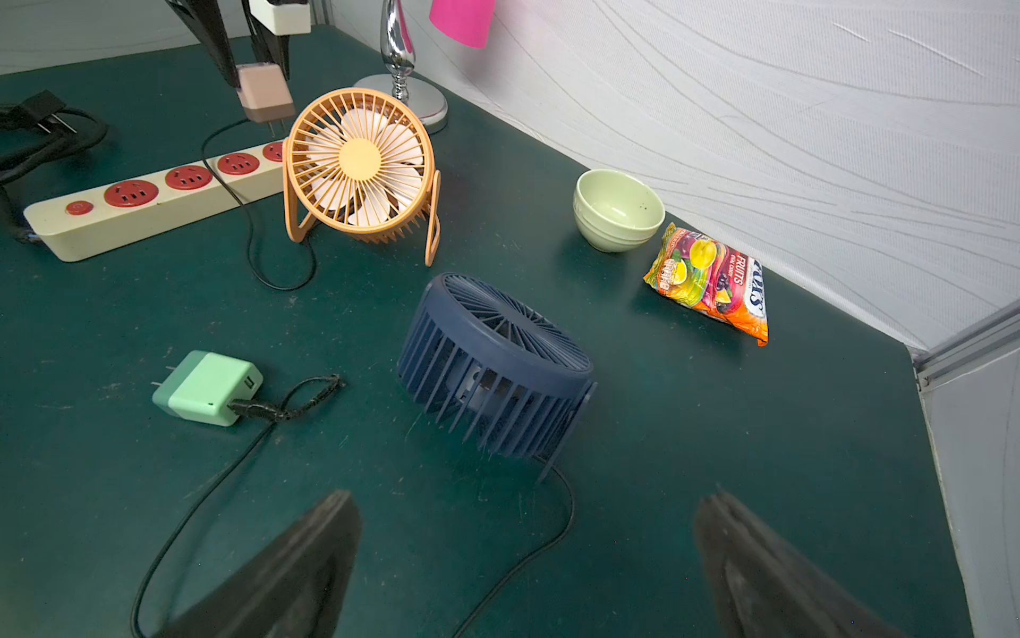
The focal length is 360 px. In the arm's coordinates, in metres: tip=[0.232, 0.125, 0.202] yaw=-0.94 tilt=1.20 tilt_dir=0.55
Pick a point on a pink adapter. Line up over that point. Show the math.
Pink adapter: pixel (264, 91)
Where the gripper would land: (464, 601)
Gap right in the picture ~ -0.245 m
Gap up in the picture ~ 0.349 m
Picture right, in the arm's axes = (cos(yaw), sin(yaw)) = (cos(-0.94), sin(-0.94)) = (0.590, -0.808)
Picture up, in the arm's axes = (-sin(yaw), cos(yaw)) = (0.808, 0.590)
Move = gap right * picture right + gap up * picture up = -0.245 * (0.590, -0.808) + 0.349 * (0.808, 0.590) = (0.137, 0.404) m
New position = tip + move = (0.232, 0.125) + (0.137, 0.404) = (0.369, 0.529) m
Distance to move = sqrt(0.137**2 + 0.404**2) = 0.427 m
Already lined up (within 0.02 m)? 0.427 >= 0.02, so no
